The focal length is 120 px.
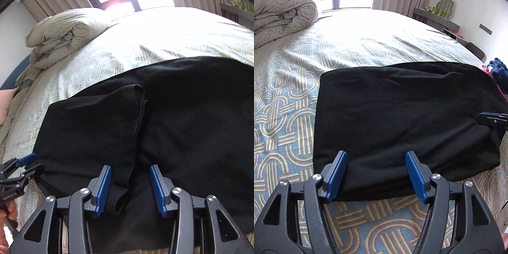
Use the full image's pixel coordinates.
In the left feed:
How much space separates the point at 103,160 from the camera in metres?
0.138

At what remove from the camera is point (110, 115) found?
15.6 centimetres

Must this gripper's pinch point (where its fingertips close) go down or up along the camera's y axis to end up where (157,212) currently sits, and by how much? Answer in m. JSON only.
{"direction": "down", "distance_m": 0.032}

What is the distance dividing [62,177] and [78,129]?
81 millimetres

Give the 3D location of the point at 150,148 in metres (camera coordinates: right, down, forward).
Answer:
(0.025, 0.022, 0.124)

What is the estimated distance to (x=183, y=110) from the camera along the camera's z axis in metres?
0.123

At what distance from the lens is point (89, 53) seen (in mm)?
438

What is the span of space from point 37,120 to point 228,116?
0.489 metres

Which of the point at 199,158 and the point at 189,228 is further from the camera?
the point at 199,158

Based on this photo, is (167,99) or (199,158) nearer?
(199,158)

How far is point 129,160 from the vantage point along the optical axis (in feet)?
0.401

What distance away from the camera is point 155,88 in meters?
0.143

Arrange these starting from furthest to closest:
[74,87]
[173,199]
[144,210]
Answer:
[74,87] > [144,210] > [173,199]

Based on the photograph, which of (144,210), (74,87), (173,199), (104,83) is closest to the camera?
(173,199)

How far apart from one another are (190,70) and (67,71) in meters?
0.501

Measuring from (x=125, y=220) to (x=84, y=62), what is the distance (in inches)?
19.04

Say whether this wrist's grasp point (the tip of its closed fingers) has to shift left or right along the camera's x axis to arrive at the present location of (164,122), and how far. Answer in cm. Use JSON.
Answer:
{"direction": "right", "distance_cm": 3.6}

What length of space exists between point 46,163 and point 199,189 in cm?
24.2

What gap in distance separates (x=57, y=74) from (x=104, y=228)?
25.31 inches

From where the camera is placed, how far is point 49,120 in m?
0.240

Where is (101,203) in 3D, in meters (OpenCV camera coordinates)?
(-0.018, 0.053, 0.071)

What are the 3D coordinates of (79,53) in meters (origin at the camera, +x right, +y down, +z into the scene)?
(-0.257, -0.405, 0.530)

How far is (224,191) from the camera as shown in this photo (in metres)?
0.071

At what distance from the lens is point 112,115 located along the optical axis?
154 mm

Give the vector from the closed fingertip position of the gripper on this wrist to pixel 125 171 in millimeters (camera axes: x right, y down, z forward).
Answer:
(-8, -1, -6)

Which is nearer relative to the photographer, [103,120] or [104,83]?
[103,120]

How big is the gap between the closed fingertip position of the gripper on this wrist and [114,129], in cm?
5.4
